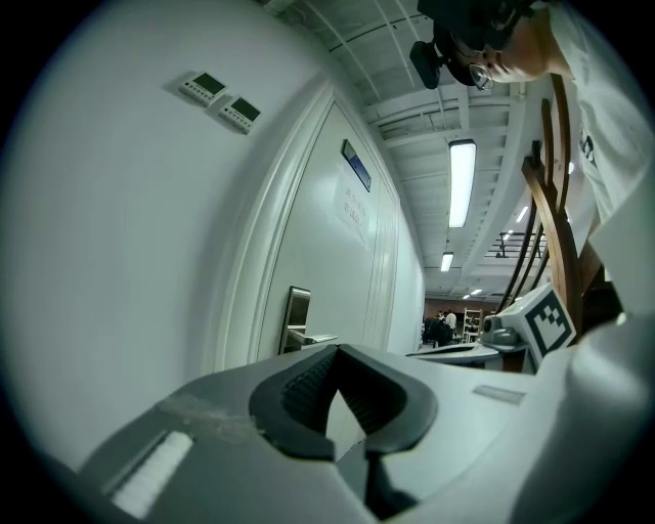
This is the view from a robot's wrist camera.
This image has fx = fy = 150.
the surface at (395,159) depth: 124 cm.
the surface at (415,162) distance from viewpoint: 120 cm.
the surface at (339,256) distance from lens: 58 cm.
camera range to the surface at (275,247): 36 cm.
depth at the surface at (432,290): 422 cm.
